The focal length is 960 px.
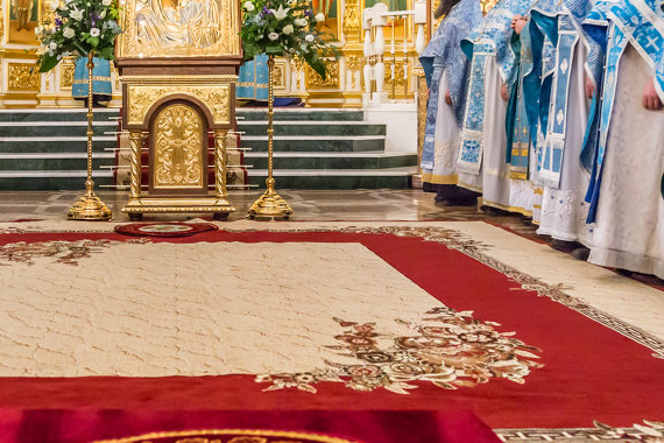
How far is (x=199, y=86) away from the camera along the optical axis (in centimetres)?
831

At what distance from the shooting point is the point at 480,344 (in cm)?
385

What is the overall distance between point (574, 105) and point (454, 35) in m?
3.39

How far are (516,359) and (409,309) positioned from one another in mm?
1002

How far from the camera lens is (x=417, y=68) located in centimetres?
1206

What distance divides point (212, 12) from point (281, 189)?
4.00 m

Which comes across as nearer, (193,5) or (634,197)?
(634,197)

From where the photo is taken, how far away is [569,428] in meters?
2.79

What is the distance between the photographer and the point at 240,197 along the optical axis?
416 inches

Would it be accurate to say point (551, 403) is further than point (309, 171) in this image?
No

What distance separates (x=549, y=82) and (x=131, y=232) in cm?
327

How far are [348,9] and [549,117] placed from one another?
11016mm

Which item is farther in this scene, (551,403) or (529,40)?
(529,40)

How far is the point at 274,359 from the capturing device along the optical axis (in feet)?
11.6

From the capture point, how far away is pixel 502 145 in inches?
333

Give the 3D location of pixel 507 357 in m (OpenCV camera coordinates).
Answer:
(0.66, 0.51, 3.65)

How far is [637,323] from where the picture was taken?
4332 mm

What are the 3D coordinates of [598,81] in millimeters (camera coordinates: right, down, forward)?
(1566, -827, 5835)

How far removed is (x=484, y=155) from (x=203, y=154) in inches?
101

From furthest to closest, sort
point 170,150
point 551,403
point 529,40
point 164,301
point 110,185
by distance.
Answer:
point 110,185 > point 170,150 > point 529,40 > point 164,301 > point 551,403

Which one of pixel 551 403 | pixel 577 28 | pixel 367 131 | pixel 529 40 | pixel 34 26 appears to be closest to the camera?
pixel 551 403

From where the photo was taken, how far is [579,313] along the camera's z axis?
14.8ft

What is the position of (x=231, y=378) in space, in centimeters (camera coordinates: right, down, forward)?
(-35, 54, 324)
